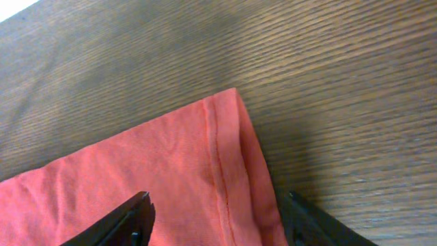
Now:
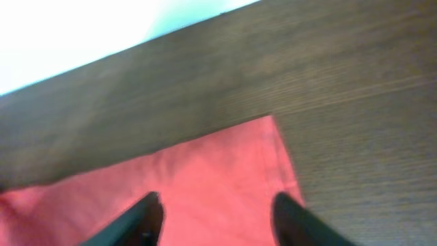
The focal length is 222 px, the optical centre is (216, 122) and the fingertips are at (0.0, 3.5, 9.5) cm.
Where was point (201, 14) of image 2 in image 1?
out of view
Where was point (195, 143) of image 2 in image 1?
[107, 144]
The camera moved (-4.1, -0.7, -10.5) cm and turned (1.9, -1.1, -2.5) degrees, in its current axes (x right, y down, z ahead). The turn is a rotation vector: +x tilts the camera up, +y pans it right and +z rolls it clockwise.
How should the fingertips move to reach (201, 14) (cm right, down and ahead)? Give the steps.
Same point in image 1: out of view, so can't triangulate
Estimated depth ~ 27.5 cm
Right of the camera = (x - centre x) * depth / focal length = (201 - 216) * 27.5 / 222 = -1.9 cm
Down from the camera = (y - centre y) * depth / focal length = (14 - 122) * 27.5 / 222 = -13.4 cm
From the fingertips = (right, down, depth) - fingertips = (-1.9, -13.4, 27.5) - (0.0, 3.5, 9.5) = (-1.9, -16.9, 18.0) cm
Between the fingers? no
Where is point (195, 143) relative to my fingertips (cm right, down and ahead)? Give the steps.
Same point in image 1: (107, 144)
Lens distortion: small
With the camera's turn undone = (107, 144) rotated by (-1.9, 1.1, 2.5) degrees = (111, 147)
Parallax in x = 111 - 195 = -84 px
Pixels from centre = 111 - 216 = -105 px
Depth = (focal length * move right - pixels from centre * move ahead) / parallax = (222 * (-4.1) - (-105) * (-10.5)) / (-84) = (-910.2 - 1102.5) / (-84) = -2012.7 / (-84) = 24.0 cm
Right of the camera = (x - centre x) * depth / focal length = (195 - 216) * 24.0 / 222 = -2.3 cm
Down from the camera = (y - centre y) * depth / focal length = (143 - 122) * 24.0 / 222 = 2.3 cm
From the fingertips = (right, down, depth) - fingertips = (-2.3, 2.3, 24.0) - (0.0, 3.5, 9.5) = (-2.3, -1.2, 14.5) cm
Between the fingers? no
